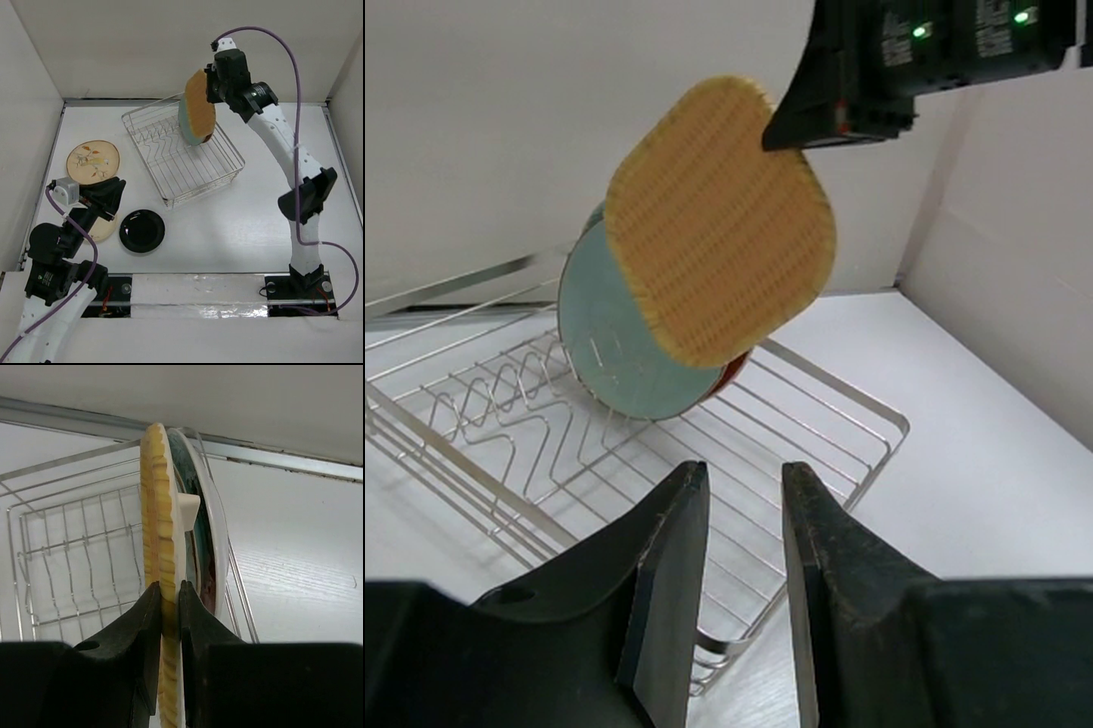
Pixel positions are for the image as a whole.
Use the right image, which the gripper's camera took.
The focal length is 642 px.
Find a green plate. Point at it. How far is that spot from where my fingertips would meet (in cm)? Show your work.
Where the fingertips would meet: at (741, 471), depth ~ 14.9 cm
Green plate: at (625, 338), depth ~ 61.2 cm
Forward = object depth - fingertip depth = 61.2 - 14.9 = 46.3 cm
Right of the fingertips ~ -12.9 cm
Down from the fingertips ~ -7.7 cm
Total distance = sqrt(forward**2 + right**2 + down**2) = sqrt(46.3**2 + (-12.9)**2 + (-7.7)**2) = 48.7 cm
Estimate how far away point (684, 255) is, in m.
0.53
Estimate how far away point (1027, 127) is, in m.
0.90
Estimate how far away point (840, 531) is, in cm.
9.8
